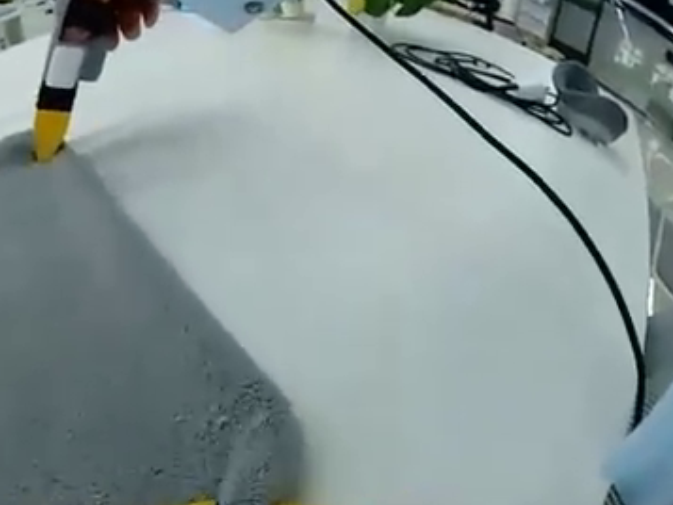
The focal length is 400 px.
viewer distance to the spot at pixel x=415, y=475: 5 inches.
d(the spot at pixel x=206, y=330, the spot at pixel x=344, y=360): 2 inches.
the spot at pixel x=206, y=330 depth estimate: 6 inches.
